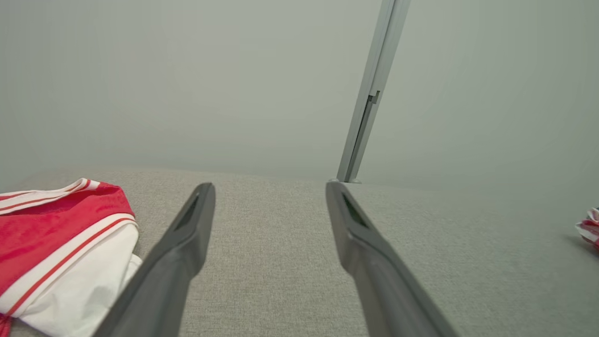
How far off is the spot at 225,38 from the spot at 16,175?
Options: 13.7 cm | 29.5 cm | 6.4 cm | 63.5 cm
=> 63.5 cm
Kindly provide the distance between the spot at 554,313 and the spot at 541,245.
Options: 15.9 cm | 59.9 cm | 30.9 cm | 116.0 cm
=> 15.9 cm
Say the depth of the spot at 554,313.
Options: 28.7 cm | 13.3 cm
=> 28.7 cm
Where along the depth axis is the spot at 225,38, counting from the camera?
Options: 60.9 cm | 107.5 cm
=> 60.9 cm
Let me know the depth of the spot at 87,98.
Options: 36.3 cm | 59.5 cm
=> 59.5 cm
